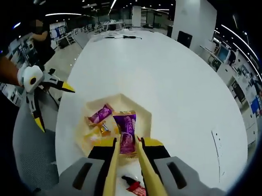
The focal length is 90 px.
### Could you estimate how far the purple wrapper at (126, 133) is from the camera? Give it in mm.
The purple wrapper at (126, 133) sits about 123 mm away.

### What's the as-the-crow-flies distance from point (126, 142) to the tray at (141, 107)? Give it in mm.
Close to 139 mm.

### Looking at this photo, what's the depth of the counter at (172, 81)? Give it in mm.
About 355 mm from the camera.

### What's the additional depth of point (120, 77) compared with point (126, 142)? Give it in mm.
Roughly 250 mm.

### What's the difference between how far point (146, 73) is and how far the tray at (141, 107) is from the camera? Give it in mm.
Looks like 139 mm.

